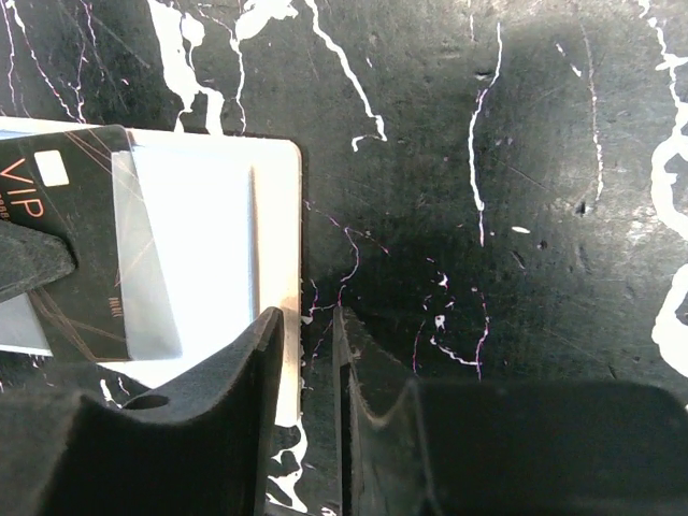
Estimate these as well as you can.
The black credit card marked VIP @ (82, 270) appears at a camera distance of 6.3 in.
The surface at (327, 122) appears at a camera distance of 5.1 in.
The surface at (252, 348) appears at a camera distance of 4.1 in.
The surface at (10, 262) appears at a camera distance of 5.7 in.
